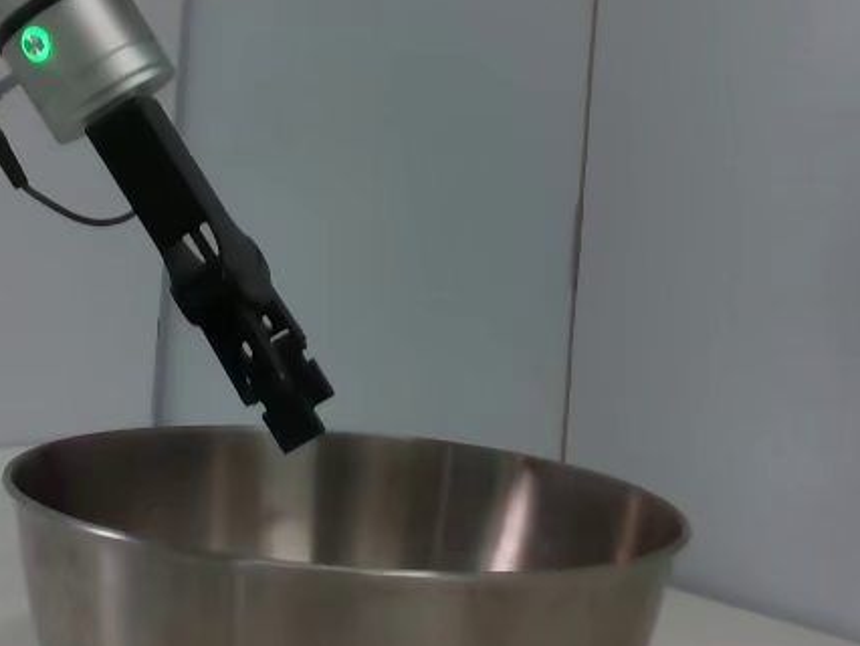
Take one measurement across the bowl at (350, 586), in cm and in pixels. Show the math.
Physical span ≈ 18.3 cm
Opposite edges: (27, 582), (665, 582)
Span in the image = 665 - 27 = 638 px
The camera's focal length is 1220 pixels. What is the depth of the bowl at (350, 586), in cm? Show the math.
Depth = focal length · physical span / span in the image = 1220 · 18.3 / 638 = 35.0 cm
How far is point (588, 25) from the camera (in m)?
0.718
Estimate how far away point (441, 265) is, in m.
0.805
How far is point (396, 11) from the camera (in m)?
0.830
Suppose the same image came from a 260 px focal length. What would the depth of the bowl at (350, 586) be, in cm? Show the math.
Depth = focal length · physical span / span in the image = 260 · 18.3 / 638 = 7.5 cm
